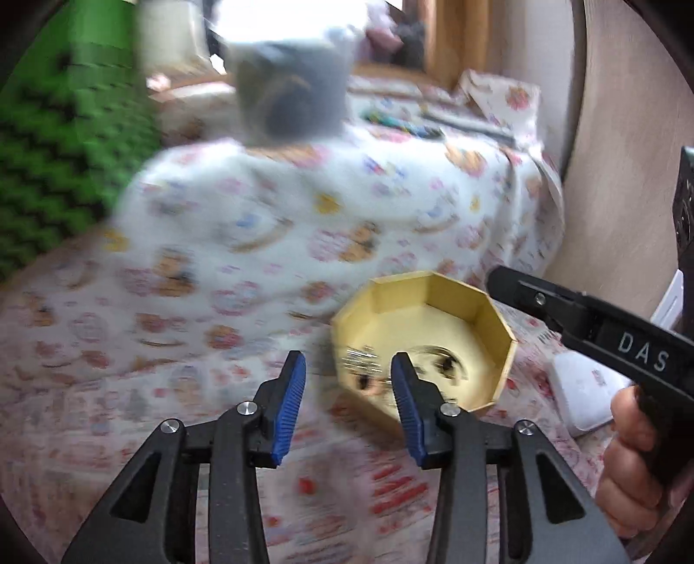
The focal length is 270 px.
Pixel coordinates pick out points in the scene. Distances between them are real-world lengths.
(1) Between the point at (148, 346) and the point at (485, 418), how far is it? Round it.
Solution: distance from the point at (485, 418) to the point at (148, 346) is roughly 26 cm
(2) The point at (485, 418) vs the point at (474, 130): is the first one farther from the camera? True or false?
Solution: False.
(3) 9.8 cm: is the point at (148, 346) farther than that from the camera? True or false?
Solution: True.
